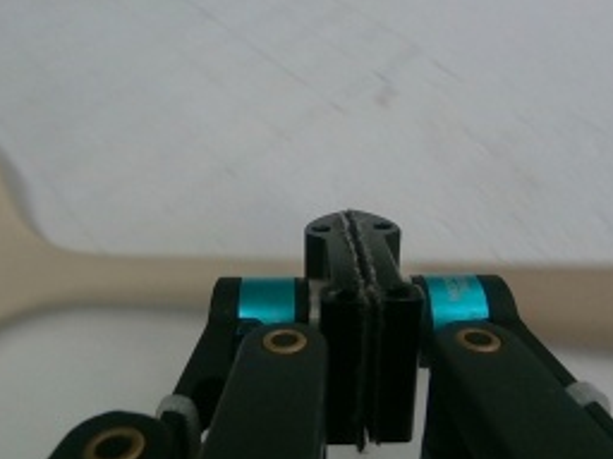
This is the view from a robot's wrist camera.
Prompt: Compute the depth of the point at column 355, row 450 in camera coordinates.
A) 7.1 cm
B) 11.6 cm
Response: B)

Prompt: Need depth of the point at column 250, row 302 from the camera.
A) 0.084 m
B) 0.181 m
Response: A)

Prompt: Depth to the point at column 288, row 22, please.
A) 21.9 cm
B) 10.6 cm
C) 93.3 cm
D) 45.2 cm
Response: A)

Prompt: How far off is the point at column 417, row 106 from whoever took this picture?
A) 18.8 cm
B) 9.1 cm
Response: A)

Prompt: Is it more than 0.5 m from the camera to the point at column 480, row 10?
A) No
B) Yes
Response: A)

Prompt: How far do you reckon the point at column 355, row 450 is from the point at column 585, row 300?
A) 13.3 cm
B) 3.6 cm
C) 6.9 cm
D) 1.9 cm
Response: C)

